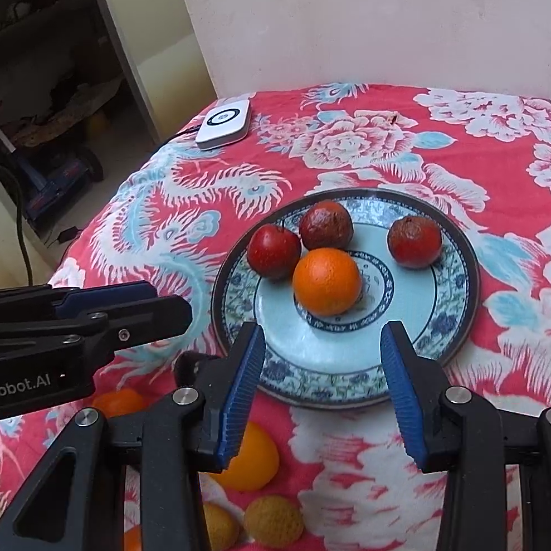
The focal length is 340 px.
<question>For the dark fruit at x=414, y=236, the stationary target, which direction must the orange at x=325, y=276 be moved horizontally in the image?</question>
<answer>right</answer>
<question>I'm curious, is the dark fruit at x=414, y=236 narrower than 10 mm?</question>
<answer>no</answer>
<question>Down or up in the picture: which way must the orange at x=325, y=276 go to end up at the patterned plate at x=318, y=361?</question>
<answer>down</answer>
<question>In this photo, would you say the dark fruit at x=414, y=236 is down or up from the patterned plate at x=318, y=361?</question>
<answer>up</answer>
<question>which way does the dark fruit at x=414, y=236 need to move to get to the patterned plate at x=318, y=361? left or right?</question>
<answer>left</answer>
